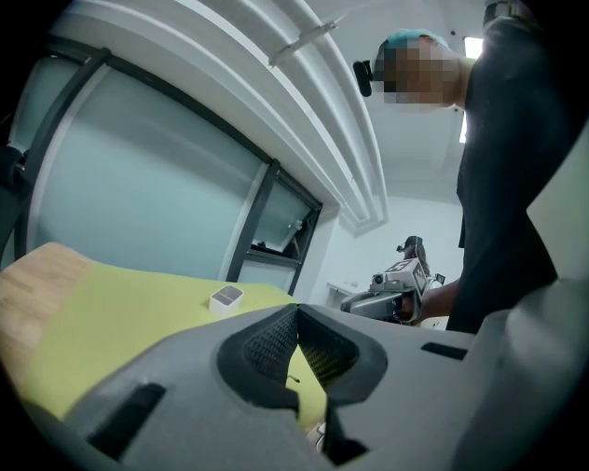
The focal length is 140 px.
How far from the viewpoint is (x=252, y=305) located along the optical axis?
0.642 metres

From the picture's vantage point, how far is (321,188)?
145.4 cm

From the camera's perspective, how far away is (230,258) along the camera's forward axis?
1.141m

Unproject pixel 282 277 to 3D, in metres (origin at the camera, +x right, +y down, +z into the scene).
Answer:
(-0.145, 0.523, 1.704)

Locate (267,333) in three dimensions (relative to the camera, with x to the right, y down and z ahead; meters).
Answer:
(-0.017, 0.059, 0.074)

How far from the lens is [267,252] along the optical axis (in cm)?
150.8

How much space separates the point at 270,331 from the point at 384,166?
3.283 meters

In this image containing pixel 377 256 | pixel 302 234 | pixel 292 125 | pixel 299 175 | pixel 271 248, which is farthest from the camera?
pixel 377 256

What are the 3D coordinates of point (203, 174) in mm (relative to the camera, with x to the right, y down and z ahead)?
(-650, -434, 861)

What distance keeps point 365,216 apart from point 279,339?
243.3 centimetres

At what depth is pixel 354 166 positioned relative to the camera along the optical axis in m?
1.187

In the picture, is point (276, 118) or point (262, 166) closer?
point (276, 118)

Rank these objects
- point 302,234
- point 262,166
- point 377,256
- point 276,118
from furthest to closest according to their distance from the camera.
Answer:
1. point 377,256
2. point 302,234
3. point 262,166
4. point 276,118

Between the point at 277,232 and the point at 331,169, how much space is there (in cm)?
88.1

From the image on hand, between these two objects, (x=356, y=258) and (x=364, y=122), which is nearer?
(x=364, y=122)

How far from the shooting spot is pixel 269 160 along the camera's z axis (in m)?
1.185

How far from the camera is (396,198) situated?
6.978 ft

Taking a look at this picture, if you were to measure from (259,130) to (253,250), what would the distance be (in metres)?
0.978

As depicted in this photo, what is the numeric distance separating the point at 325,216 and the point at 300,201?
0.377 m

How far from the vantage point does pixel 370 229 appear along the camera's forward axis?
7.433ft

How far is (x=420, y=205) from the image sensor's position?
6.099 ft

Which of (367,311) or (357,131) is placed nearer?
(367,311)

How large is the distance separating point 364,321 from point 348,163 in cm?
140.1
